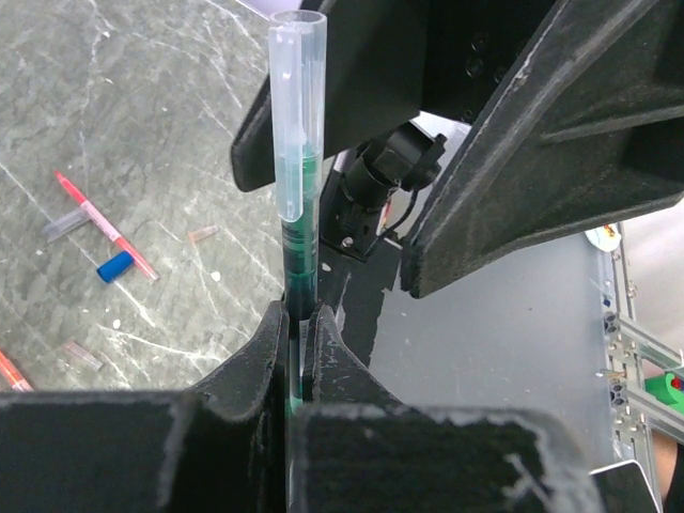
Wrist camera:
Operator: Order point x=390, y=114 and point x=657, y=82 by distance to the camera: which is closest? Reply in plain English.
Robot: Of point x=390, y=114 and point x=657, y=82, the one in front from the camera's view is point x=657, y=82.
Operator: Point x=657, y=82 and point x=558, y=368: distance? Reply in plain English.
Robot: Point x=657, y=82 and point x=558, y=368 are 62.4 cm apart.
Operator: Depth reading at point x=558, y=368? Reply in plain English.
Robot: Point x=558, y=368 has a depth from the camera of 65.3 cm.
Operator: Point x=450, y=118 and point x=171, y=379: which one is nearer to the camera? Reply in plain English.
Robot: Of point x=450, y=118 and point x=171, y=379, the shallower in depth is point x=450, y=118.
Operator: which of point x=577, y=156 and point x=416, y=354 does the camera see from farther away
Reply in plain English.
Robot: For point x=577, y=156 versus point x=416, y=354, the deeper object is point x=416, y=354.
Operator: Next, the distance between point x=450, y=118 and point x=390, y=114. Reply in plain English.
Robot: Measured in 3D, the distance from point x=450, y=118 to point x=390, y=114 is 2.2 cm.
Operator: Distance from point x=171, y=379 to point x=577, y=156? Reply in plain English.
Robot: distance from point x=577, y=156 to point x=171, y=379 is roughly 39.2 cm
